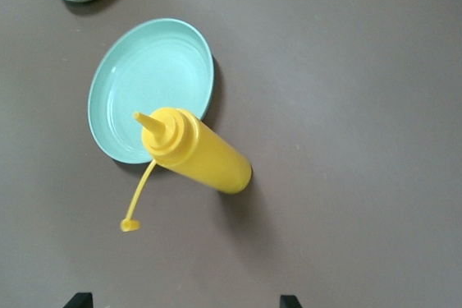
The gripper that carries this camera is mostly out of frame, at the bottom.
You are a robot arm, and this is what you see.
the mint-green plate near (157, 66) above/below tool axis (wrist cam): 19 cm up
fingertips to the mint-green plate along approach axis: 30 cm
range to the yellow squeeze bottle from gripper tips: 11 cm
